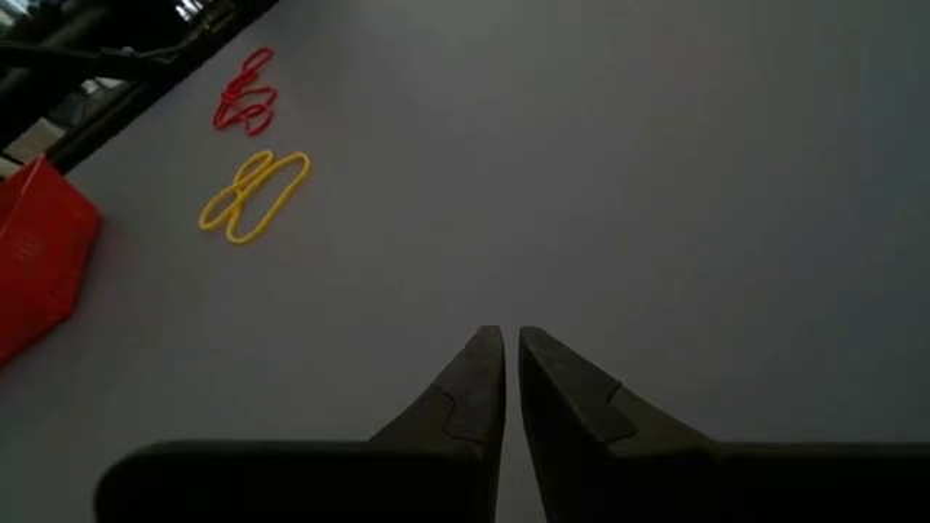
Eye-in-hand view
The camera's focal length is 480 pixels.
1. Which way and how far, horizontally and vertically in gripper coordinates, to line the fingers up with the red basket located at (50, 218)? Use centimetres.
31.1 centimetres left, 3.1 centimetres down
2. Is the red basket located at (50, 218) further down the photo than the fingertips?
no
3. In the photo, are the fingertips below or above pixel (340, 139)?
below
